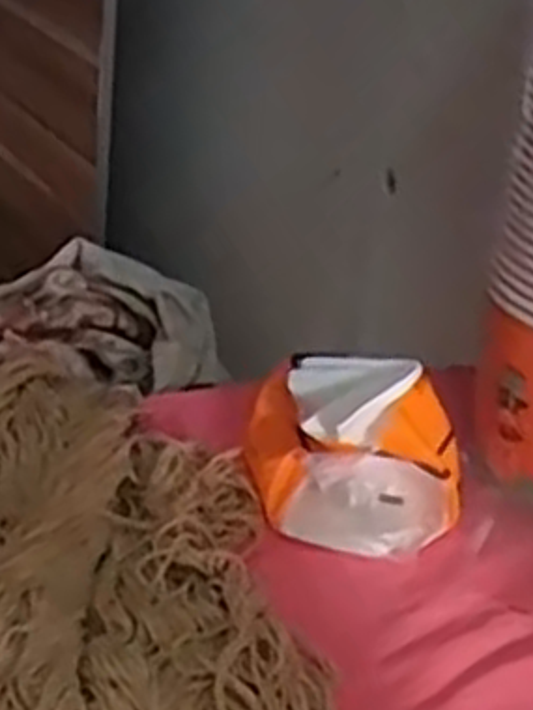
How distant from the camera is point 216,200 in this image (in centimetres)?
179.9

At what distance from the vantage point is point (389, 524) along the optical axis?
741 millimetres

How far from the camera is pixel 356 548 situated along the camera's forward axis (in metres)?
0.740

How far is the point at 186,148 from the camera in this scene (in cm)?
179.7

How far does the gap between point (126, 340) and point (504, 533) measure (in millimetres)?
660

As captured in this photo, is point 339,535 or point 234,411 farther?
point 234,411

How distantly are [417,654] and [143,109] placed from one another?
1241 mm

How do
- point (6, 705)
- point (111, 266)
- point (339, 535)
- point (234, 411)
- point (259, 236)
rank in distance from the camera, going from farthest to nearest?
point (259, 236)
point (111, 266)
point (234, 411)
point (339, 535)
point (6, 705)

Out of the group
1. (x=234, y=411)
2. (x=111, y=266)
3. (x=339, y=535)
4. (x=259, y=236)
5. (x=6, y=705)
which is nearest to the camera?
(x=6, y=705)

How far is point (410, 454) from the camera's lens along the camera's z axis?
2.424ft

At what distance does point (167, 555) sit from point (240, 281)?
46.32 inches

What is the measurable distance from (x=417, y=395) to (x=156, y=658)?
0.245 metres

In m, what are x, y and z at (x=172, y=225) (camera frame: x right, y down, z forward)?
(-0.134, -0.187, 1.806)

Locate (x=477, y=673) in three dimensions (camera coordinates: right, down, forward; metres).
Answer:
(0.111, 0.167, 0.660)

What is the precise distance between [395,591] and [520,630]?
7.2cm

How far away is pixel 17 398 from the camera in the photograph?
0.758 m

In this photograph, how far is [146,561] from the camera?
24.96 inches

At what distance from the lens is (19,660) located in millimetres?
580

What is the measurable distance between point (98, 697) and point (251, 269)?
4.083ft

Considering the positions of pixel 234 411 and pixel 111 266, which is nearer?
pixel 234 411

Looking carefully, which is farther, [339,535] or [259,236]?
[259,236]

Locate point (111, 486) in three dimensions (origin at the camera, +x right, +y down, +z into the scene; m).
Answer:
(-0.086, 0.073, 0.699)

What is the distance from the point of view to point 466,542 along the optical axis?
2.361ft
